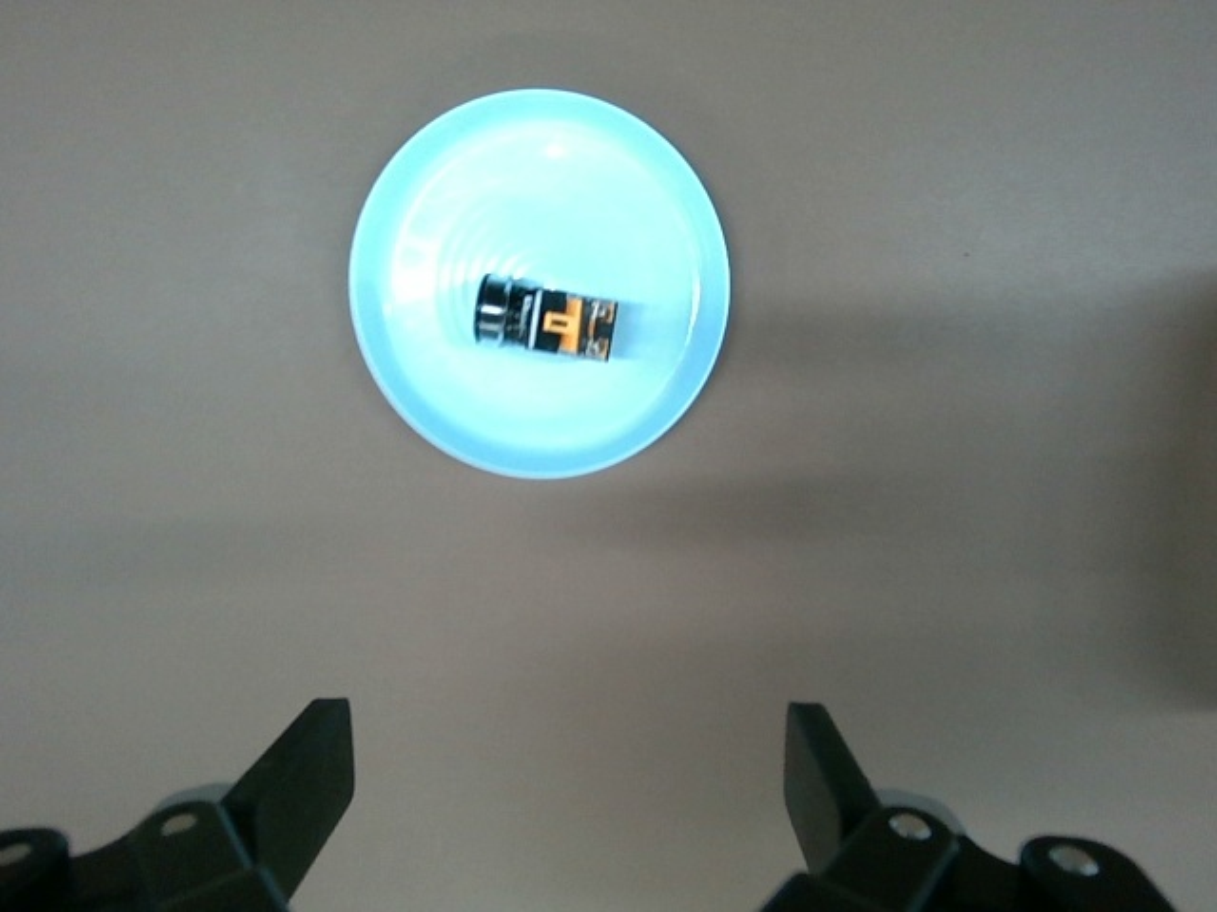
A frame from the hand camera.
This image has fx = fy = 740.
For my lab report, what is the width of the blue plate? 18.5 cm
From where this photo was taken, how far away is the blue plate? 36.3 cm
